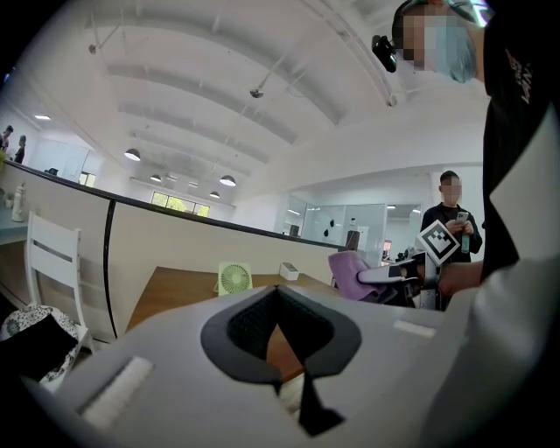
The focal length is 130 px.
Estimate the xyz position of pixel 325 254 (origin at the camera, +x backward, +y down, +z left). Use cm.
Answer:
(-124.6, 32.4, -46.5)

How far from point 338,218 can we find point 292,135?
304.2 centimetres

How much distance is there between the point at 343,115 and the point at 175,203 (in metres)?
6.435

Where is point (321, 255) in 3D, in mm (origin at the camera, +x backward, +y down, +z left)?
(-1210, 322, -417)

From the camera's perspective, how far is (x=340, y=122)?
8.097 feet

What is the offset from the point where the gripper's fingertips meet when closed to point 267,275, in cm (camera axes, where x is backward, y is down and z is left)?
(-72.2, 30.1, 7.9)

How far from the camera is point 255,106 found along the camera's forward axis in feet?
8.585

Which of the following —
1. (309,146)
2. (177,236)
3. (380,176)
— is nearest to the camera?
(177,236)

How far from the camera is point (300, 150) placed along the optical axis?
346.9 cm

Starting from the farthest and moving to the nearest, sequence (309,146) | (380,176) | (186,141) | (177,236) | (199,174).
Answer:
(199,174) > (186,141) > (309,146) > (380,176) > (177,236)

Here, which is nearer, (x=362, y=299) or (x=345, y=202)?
(x=362, y=299)

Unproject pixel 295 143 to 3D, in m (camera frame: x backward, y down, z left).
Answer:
(-3.673, -2.375, -0.525)

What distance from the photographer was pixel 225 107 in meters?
2.535

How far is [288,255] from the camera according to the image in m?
0.965

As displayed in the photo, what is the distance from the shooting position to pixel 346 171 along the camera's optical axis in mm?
2256

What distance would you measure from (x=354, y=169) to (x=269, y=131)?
2.618m

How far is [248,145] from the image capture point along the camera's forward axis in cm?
402.4

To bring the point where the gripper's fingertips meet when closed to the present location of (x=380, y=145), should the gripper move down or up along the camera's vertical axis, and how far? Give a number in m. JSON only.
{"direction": "up", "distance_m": 1.353}

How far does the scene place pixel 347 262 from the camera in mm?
237

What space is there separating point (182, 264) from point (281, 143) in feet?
13.801

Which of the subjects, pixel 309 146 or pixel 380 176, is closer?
pixel 380 176

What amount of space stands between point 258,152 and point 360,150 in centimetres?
340.9

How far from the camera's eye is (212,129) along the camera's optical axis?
331.4 centimetres

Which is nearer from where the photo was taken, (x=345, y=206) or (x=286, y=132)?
(x=286, y=132)

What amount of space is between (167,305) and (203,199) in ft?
19.499

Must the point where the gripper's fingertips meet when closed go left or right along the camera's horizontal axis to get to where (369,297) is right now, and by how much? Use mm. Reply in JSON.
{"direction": "right", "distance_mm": 153}

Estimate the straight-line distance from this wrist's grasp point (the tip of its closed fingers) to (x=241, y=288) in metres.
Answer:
0.419
